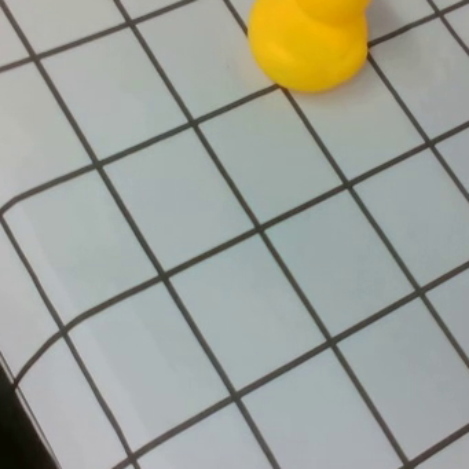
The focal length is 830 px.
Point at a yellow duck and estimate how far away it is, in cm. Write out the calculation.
Pixel: (307, 25)
Edge pixels: (253, 7), (365, 21)
Apparent size = √((365 - 253)² + (21 - 7)²) = 113 px
Actual size ≈ 4.3 cm
Distance = focal length × actual size / apparent size = 830 × 4.3 / 113 = 31.6 cm
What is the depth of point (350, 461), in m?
0.27
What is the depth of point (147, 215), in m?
0.29
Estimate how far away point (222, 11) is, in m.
0.33
